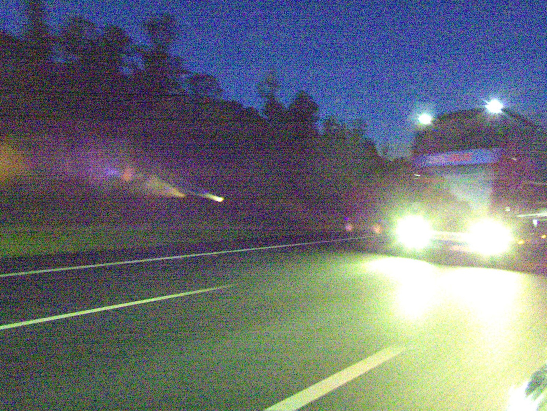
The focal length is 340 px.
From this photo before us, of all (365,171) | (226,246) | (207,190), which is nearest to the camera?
(226,246)

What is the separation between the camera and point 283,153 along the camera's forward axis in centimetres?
2817

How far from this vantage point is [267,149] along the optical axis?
1102 inches

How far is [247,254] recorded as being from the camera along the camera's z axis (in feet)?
33.2

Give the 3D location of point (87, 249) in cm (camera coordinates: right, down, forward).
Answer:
(-656, 150, 1197)

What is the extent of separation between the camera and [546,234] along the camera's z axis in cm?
1060

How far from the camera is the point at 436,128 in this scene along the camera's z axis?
10199mm

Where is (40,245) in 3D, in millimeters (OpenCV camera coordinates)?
(-7876, 1297, 11526)

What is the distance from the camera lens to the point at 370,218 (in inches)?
915

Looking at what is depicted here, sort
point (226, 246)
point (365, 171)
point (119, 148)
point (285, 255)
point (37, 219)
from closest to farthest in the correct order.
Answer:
point (285, 255) → point (226, 246) → point (37, 219) → point (119, 148) → point (365, 171)

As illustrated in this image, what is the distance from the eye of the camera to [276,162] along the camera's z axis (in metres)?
28.3

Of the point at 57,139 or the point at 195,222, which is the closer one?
the point at 195,222

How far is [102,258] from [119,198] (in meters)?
7.64

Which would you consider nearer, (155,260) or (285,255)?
(155,260)

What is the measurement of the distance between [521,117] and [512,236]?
10.6 ft

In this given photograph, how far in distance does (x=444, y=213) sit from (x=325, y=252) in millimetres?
3520

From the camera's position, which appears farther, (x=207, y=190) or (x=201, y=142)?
(x=201, y=142)

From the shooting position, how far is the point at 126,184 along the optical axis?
17807mm

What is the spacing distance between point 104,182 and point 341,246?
12429 mm

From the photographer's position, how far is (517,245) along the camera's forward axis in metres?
8.66

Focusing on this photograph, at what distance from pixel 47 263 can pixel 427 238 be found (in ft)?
33.5

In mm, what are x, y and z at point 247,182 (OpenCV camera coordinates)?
(-1921, -1605, 24559)

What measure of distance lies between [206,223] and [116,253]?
561 cm
